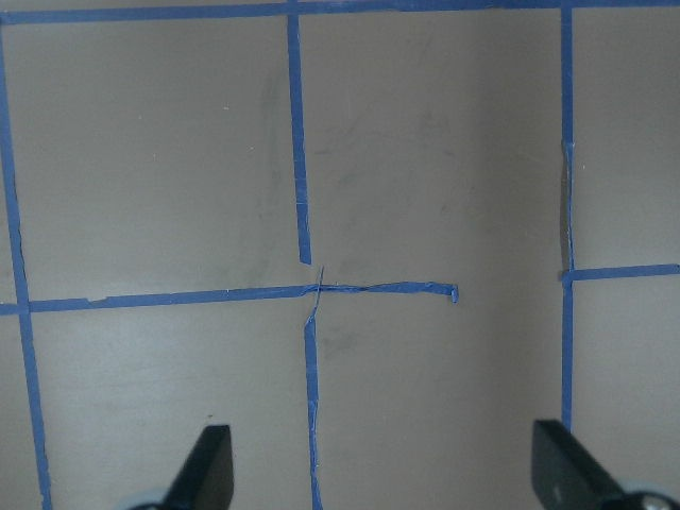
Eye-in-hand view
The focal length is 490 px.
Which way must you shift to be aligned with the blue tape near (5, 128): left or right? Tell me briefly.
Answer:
Hmm, left.
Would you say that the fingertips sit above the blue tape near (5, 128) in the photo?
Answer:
No.
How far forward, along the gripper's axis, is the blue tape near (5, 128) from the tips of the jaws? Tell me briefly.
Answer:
Around 260 mm forward.
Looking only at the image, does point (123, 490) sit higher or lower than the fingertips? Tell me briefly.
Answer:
In the image, point (123, 490) appears lower than the fingertips.
